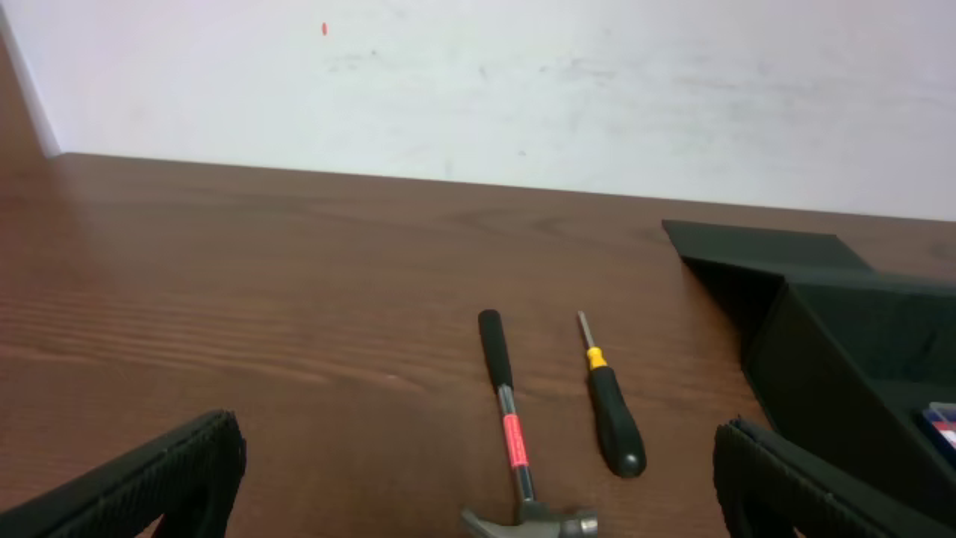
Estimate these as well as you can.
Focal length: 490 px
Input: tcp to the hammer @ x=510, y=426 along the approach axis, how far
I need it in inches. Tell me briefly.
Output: Still 5.6 inches.
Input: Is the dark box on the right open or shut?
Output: Open at the top
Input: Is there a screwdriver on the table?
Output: Yes, a screwdriver is lying on the table.
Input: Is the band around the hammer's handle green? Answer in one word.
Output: Red
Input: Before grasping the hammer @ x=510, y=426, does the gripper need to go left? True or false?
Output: false
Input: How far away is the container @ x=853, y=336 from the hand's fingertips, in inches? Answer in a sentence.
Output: The gap is 13.6 inches.
